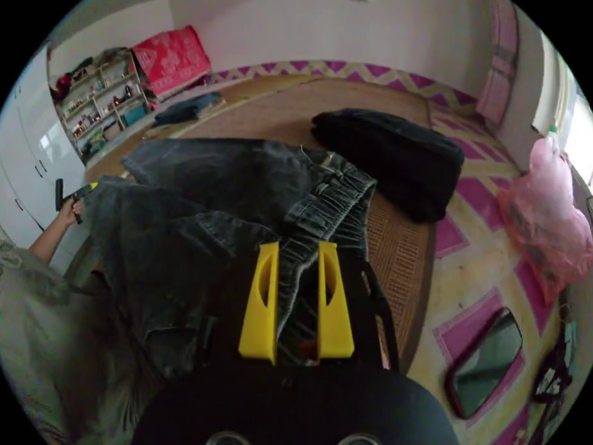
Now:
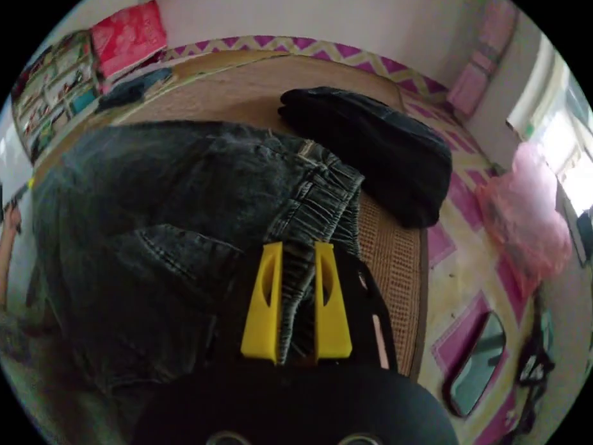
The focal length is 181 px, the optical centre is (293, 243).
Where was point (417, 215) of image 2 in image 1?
[425, 209]
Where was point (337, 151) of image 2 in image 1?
[355, 161]
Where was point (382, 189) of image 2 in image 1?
[393, 190]
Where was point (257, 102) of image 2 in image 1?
[294, 124]
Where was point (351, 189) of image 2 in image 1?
[361, 190]
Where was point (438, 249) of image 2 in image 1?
[449, 243]
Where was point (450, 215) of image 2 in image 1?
[465, 216]
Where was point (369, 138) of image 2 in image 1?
[382, 148]
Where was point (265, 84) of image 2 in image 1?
[302, 108]
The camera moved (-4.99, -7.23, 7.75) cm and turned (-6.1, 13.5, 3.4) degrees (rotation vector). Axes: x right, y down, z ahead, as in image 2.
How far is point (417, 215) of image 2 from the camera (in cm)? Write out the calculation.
Same point in image 1: (425, 209)
Lens distortion: too large to triangulate
Depth ≈ 32.0 cm
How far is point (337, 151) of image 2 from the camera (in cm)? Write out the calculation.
Same point in image 1: (355, 161)
Lens distortion: too large to triangulate
Depth ≈ 38.9 cm
